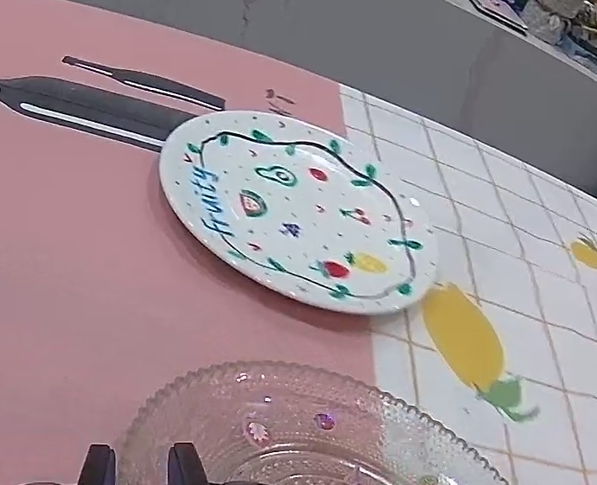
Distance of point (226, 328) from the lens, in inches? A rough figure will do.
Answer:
10 in.
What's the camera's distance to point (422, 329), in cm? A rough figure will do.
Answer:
30 cm.
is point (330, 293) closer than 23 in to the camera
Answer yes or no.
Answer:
Yes.
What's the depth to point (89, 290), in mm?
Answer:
234 mm.
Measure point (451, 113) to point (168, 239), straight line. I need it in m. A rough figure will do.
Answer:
1.34 m.
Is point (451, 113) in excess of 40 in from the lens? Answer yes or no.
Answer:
Yes.
